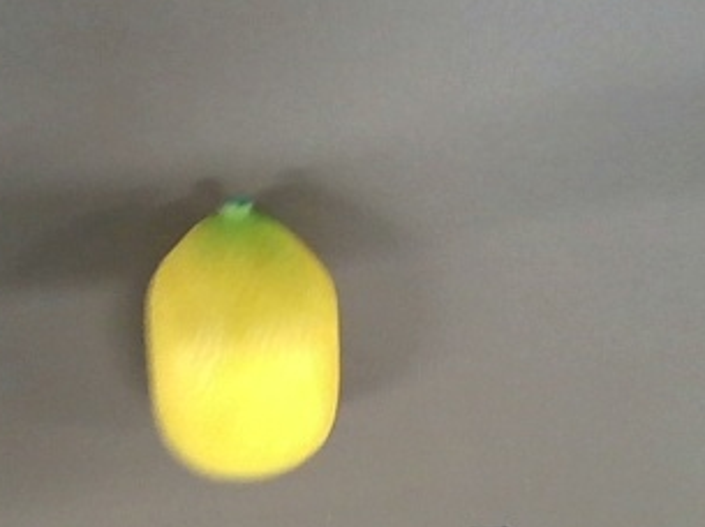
What width must the gripper clear to close on the lemon? 6.2 centimeters.
Work out how long the lemon is. 9.0 centimeters.
Tell me how far into the scene the lemon sits, measured from the camera. 26.5 centimeters.
